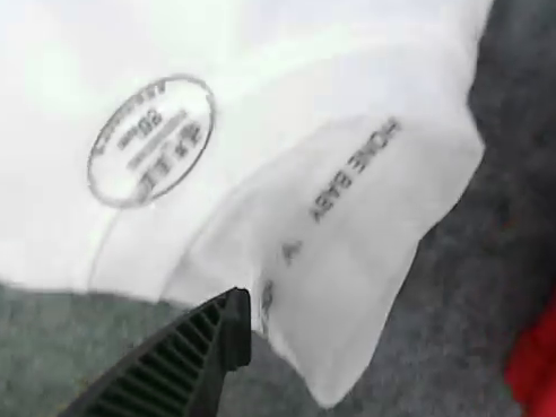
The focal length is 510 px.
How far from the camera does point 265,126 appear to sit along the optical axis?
131mm

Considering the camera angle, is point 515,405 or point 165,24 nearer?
point 165,24

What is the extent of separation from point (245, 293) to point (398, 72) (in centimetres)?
6.7

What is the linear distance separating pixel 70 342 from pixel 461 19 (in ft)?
0.456

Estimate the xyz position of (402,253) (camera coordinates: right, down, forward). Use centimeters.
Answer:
(3.5, 1.3, 14.3)

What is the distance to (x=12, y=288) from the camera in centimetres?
14.6

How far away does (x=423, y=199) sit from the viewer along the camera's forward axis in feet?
0.450

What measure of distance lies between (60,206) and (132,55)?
1.76 inches

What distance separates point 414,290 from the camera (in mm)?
148

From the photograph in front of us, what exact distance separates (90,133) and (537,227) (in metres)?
0.123

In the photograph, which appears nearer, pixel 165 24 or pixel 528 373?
pixel 165 24

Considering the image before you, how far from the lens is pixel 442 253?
0.474ft

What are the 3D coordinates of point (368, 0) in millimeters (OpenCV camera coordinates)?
(22, -49, 122)

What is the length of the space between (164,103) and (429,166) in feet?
0.231

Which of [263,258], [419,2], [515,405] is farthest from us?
[515,405]

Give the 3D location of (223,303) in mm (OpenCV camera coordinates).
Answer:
(-13, 23, 122)

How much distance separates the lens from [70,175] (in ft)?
0.442

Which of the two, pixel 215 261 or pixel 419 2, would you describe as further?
pixel 215 261

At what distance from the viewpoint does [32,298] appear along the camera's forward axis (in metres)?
0.147

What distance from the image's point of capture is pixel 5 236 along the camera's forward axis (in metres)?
0.140

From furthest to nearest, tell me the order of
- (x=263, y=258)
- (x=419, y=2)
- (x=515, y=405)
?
(x=515, y=405) → (x=263, y=258) → (x=419, y=2)

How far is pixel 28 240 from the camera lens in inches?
5.54

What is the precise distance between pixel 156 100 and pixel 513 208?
100 mm
